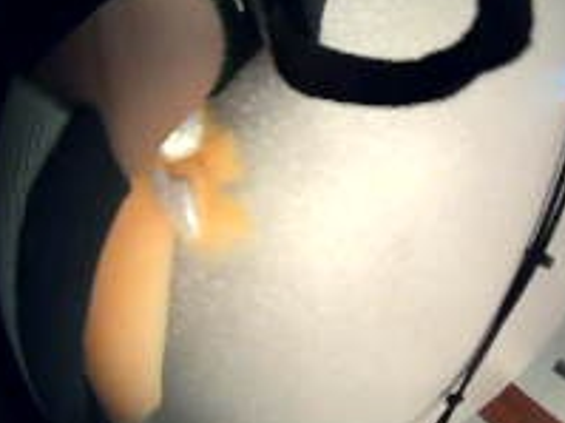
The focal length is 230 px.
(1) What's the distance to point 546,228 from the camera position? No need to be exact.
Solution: approx. 7 centimetres
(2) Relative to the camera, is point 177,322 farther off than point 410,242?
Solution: yes
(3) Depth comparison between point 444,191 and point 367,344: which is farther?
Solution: point 367,344
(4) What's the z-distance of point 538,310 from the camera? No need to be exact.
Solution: approx. 10 centimetres
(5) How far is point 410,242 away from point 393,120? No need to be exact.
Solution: approx. 5 centimetres
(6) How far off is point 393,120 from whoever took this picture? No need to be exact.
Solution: approx. 7 centimetres
